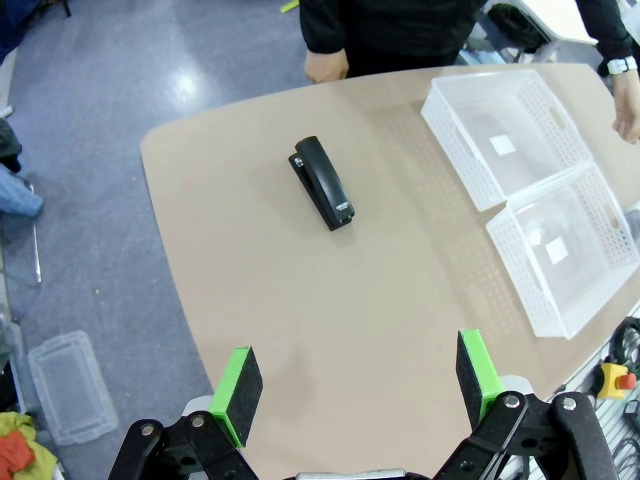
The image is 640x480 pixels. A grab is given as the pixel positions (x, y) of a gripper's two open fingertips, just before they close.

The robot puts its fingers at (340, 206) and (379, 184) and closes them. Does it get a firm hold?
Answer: No

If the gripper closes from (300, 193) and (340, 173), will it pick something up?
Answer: Yes

